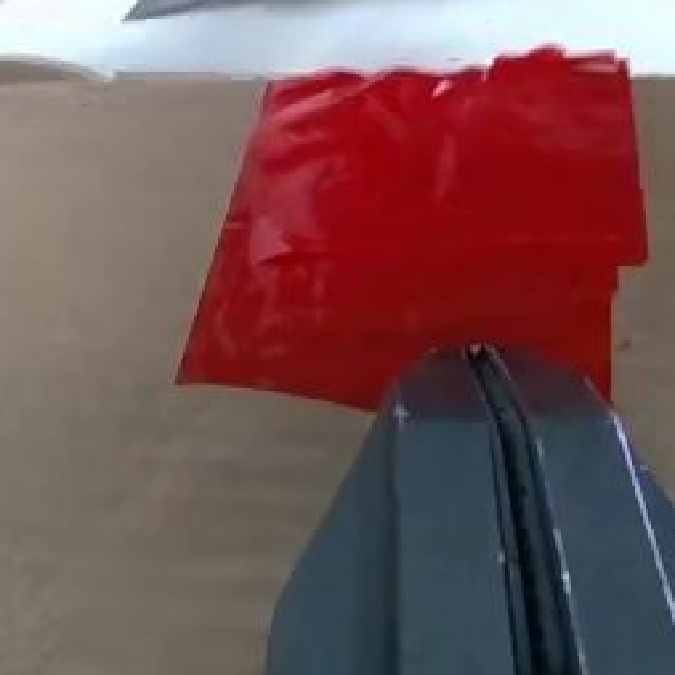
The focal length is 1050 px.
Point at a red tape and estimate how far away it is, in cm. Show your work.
Position in the image: (429, 221)
Opposite edges: (219, 242), (643, 217)
Apparent span = sqrt((643 - 219)^2 + (242 - 217)^2) = 425 px
Physical span: about 4.9 cm
Depth = focal length * physical span / apparent span = 1050 * 4.9 / 425 = 12.1 cm
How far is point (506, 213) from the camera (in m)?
0.12
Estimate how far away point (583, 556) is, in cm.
6.4
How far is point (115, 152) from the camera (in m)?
0.14
